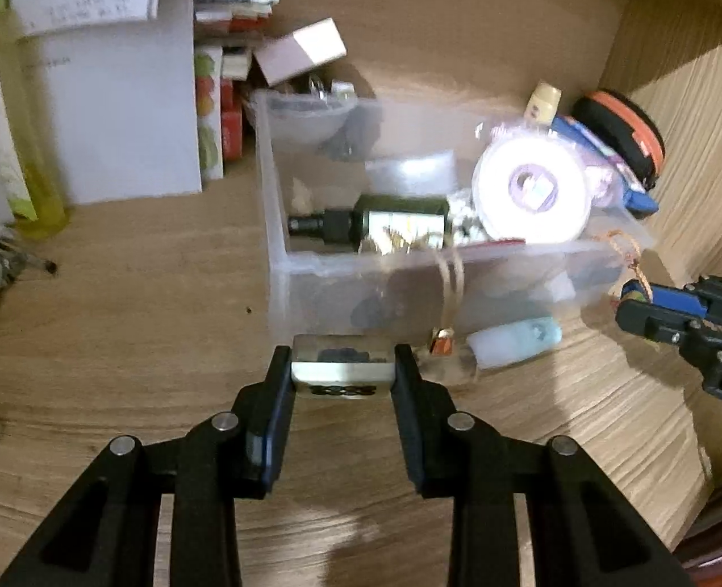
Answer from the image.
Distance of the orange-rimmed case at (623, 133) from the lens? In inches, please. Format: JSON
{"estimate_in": 12.5}

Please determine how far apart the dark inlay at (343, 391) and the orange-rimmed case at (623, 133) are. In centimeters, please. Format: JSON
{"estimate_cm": 46.2}

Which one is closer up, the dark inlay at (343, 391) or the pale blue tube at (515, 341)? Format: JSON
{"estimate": "dark inlay"}

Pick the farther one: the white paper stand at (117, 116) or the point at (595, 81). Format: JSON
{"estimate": "point at (595, 81)"}

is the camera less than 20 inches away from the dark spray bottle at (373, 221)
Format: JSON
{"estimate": true}

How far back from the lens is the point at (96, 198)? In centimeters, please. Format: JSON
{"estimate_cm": 21.3}

